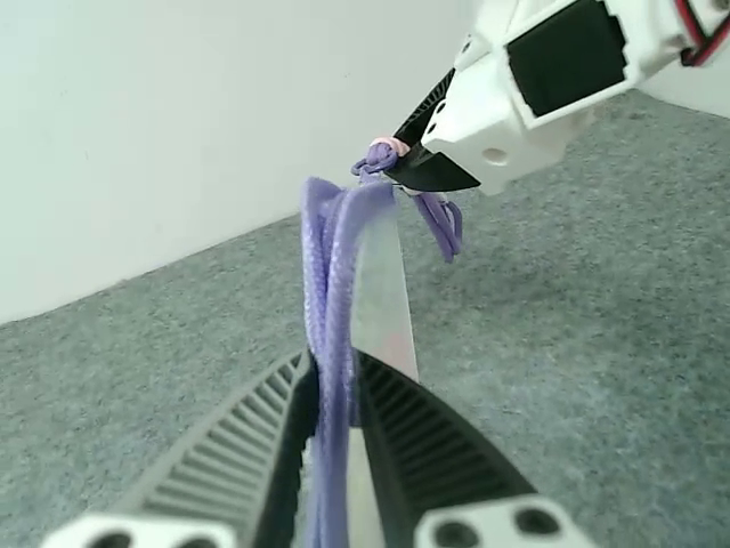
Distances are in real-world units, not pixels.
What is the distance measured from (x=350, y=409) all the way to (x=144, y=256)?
1.467 ft

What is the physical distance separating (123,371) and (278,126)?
275 mm

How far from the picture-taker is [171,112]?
1.532 feet

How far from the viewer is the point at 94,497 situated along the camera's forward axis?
1.056 ft

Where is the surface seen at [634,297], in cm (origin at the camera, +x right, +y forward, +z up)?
(21.2, 40.4, -1.9)

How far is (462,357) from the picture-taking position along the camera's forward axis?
37.6cm

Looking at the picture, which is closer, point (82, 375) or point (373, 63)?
point (82, 375)

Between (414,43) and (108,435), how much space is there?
0.475 m

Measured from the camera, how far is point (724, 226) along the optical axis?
18.22 inches

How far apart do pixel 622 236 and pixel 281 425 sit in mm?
453

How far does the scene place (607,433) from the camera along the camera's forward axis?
314 mm

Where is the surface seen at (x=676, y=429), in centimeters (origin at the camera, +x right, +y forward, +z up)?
(18.9, 31.1, -9.4)

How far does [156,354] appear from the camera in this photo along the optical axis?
1.374 feet

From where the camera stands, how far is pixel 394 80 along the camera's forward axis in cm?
56.9

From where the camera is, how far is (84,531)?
7.0cm

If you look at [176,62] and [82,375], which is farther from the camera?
[176,62]

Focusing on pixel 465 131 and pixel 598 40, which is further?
pixel 465 131
